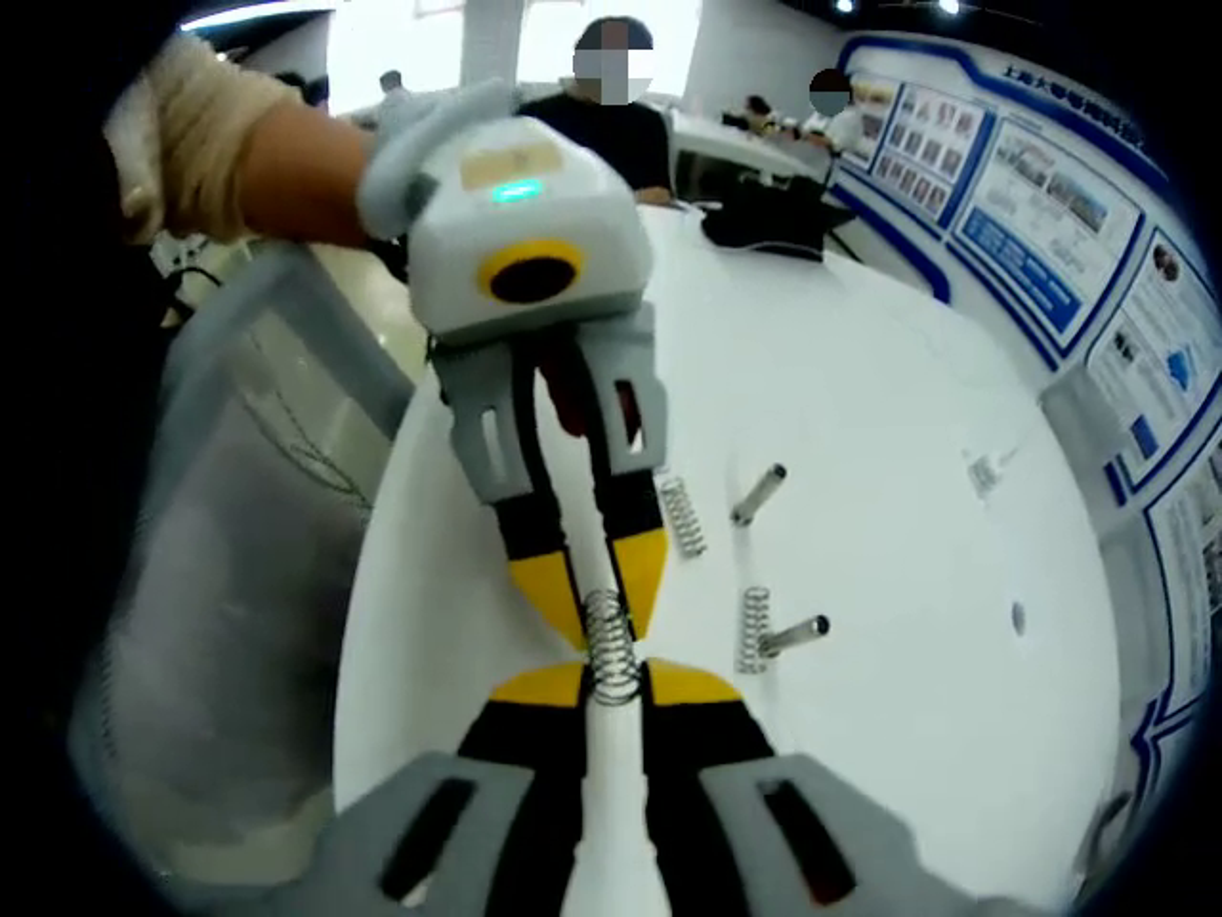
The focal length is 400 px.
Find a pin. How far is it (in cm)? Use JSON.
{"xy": [774, 476], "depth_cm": 21.6}
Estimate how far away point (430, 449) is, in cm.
26.0
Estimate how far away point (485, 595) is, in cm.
21.3
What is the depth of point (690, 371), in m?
0.339
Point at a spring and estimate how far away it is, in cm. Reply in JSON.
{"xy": [680, 514], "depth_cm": 25.0}
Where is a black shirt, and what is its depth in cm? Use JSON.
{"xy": [625, 134], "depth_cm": 81.6}
